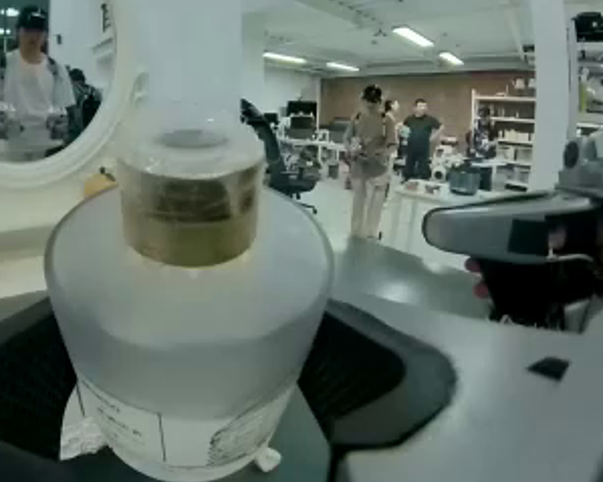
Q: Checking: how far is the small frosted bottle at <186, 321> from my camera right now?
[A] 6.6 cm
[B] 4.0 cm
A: [A]
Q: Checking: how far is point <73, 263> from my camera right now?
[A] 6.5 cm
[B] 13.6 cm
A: [A]
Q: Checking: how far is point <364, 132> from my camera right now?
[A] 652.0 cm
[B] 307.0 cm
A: [B]
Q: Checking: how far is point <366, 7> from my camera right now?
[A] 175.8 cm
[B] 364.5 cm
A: [B]
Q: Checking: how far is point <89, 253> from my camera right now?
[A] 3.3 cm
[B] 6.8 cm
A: [B]
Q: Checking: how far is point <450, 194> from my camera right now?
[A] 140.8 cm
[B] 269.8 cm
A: [B]
